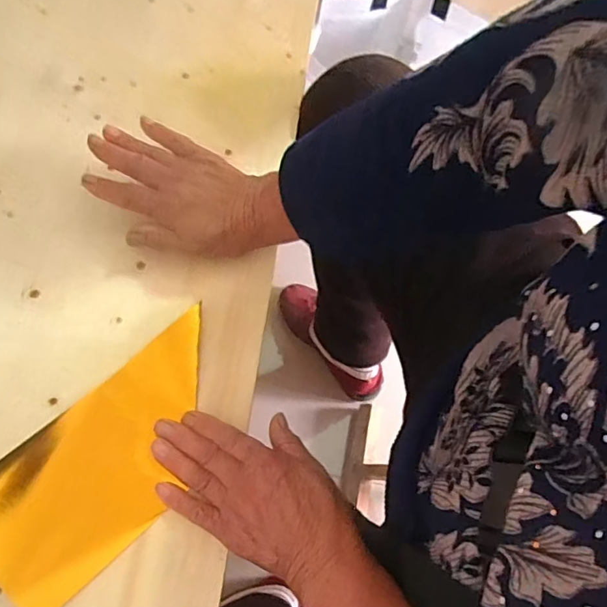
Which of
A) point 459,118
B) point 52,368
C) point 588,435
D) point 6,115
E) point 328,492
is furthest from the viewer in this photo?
point 6,115

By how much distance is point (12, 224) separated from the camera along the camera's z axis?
453 millimetres

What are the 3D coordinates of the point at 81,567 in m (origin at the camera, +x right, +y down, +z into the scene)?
(-0.160, 0.190, 0.328)

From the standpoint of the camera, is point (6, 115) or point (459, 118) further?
point (6, 115)

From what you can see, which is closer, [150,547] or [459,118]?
[459,118]

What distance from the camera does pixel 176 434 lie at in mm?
371

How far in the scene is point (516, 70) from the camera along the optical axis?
270mm

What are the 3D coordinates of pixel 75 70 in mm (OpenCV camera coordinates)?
(-228, -224, 537)

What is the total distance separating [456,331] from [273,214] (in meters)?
0.202

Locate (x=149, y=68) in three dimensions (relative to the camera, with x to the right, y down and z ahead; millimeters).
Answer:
(-157, -228, 548)

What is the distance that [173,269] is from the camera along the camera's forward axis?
0.440 m

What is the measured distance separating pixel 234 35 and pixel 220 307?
0.316 meters

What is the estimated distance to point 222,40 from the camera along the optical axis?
57.4 cm

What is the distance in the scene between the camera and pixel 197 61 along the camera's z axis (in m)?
0.554

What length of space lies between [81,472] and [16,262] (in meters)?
0.197

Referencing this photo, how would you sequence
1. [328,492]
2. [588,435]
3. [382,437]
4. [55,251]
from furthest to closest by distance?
[382,437] > [55,251] > [328,492] > [588,435]

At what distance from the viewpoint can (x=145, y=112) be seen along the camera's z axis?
52.8cm

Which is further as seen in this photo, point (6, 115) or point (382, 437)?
point (382, 437)

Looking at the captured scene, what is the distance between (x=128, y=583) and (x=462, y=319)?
35.6 centimetres

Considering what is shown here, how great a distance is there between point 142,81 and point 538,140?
0.410m

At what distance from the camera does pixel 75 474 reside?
0.354 m

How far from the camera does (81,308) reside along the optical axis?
42.4 centimetres

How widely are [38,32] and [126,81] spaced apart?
114 mm
